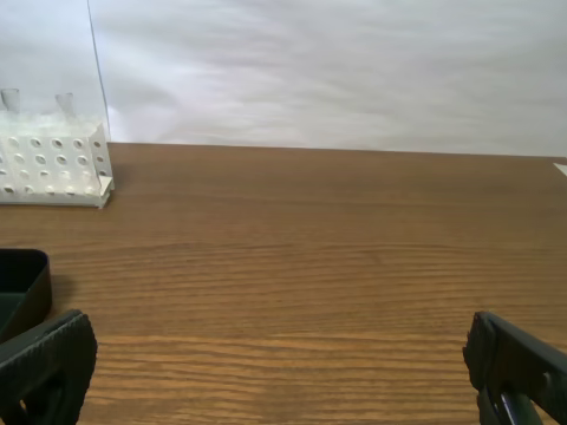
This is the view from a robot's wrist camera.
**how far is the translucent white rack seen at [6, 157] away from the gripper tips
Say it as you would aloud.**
Forty-four centimetres

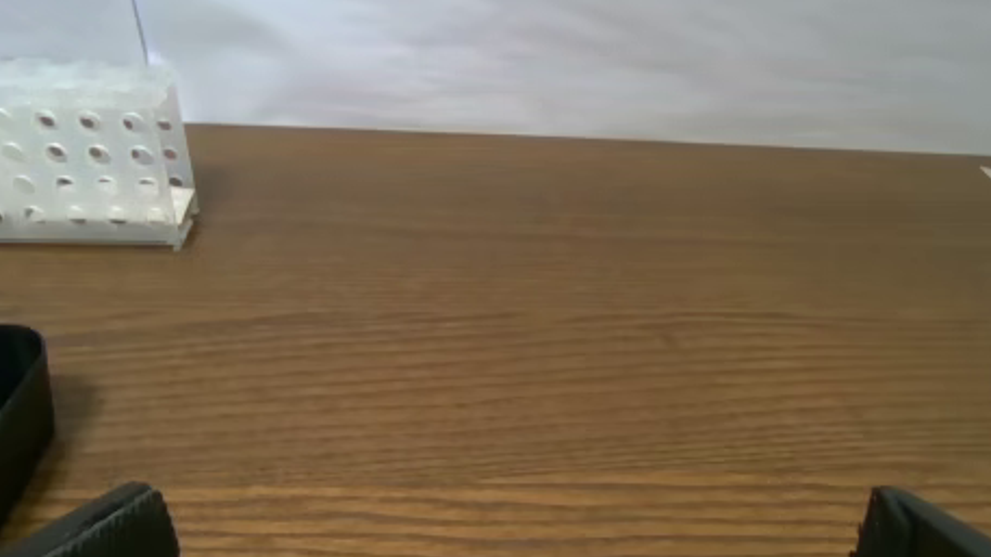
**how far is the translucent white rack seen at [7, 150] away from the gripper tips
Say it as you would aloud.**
Forty-two centimetres

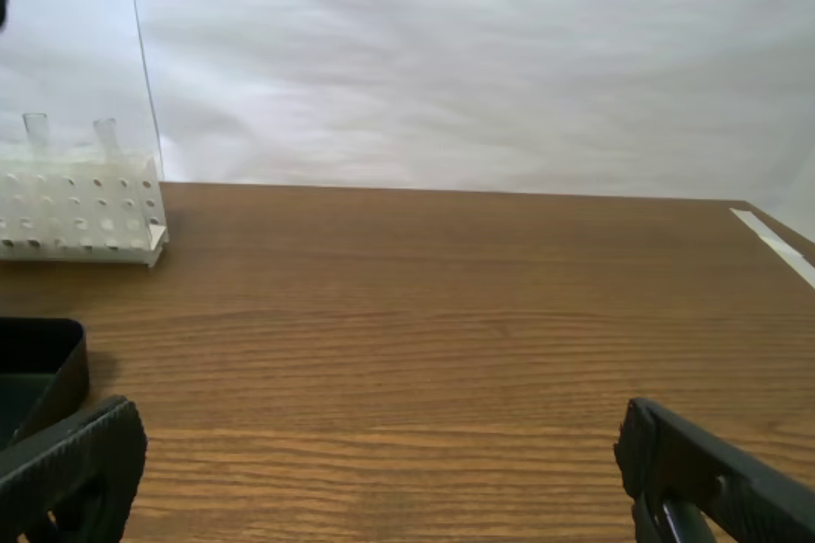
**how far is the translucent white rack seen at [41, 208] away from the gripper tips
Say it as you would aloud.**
Forty-four centimetres

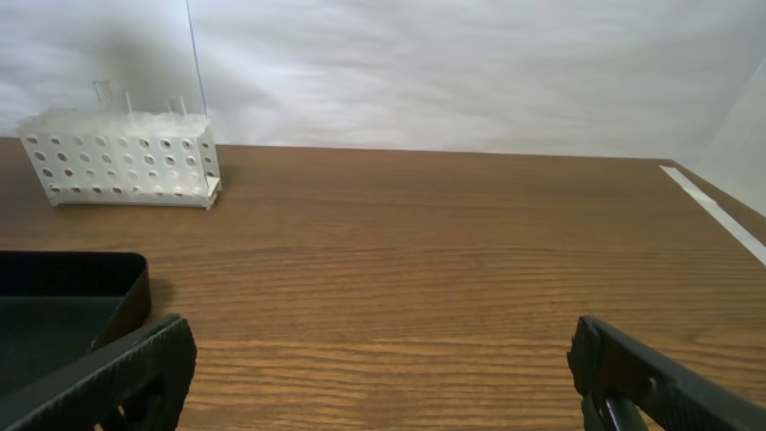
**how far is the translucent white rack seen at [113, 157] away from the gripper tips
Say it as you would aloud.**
Forty-three centimetres

